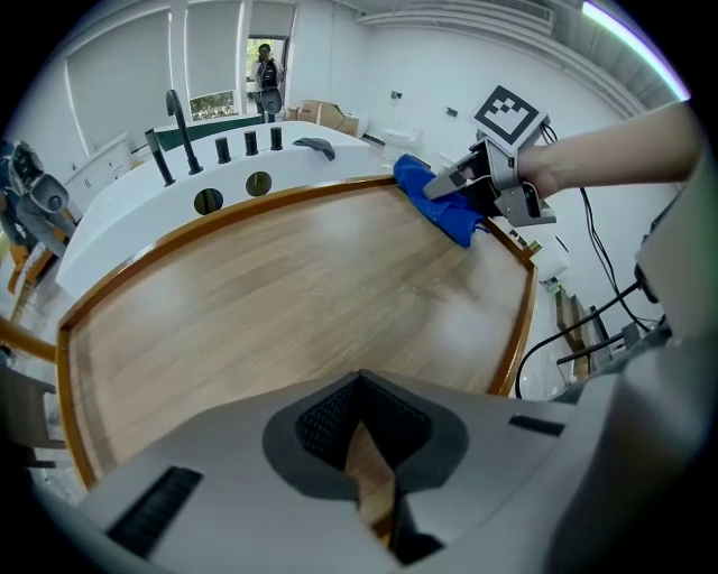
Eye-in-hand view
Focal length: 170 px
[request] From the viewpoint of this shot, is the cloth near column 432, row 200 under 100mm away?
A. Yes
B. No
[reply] B
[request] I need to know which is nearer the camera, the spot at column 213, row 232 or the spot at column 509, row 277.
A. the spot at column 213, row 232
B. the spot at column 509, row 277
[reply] A
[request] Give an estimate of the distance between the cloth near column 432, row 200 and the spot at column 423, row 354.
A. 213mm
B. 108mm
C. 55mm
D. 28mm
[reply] A
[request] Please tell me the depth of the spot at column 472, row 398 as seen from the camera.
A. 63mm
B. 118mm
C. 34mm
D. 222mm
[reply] A
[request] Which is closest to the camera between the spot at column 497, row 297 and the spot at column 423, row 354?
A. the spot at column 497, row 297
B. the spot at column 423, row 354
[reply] B
